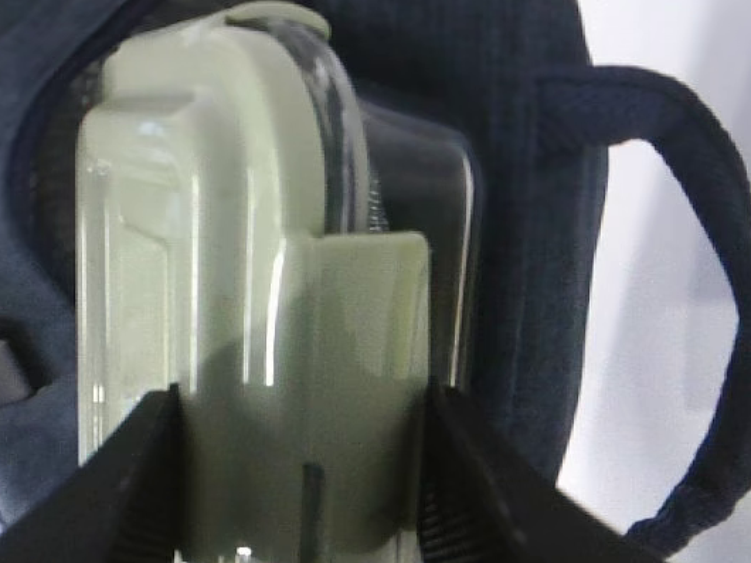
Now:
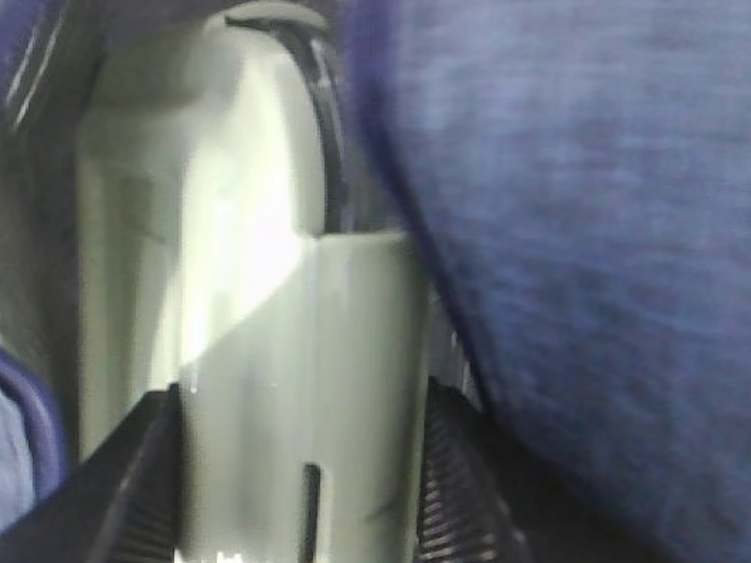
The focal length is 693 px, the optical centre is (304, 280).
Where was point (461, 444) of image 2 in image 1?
on the gripper
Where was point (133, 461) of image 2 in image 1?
on the gripper
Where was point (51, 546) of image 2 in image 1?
on the gripper
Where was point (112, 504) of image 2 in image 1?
on the gripper
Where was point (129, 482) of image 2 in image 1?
on the gripper
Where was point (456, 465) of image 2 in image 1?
on the gripper
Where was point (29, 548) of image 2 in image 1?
on the gripper
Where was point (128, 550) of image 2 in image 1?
on the gripper
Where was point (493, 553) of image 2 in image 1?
on the gripper
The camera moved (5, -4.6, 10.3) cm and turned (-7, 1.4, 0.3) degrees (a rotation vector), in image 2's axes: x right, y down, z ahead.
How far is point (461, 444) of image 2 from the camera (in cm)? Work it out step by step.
Match in image 1: it moves with the camera, so can't triangulate
Depth by eye ≈ 9.3 cm
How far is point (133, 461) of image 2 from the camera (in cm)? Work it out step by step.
Match in image 1: it moves with the camera, so can't triangulate
Depth by eye ≈ 8.9 cm
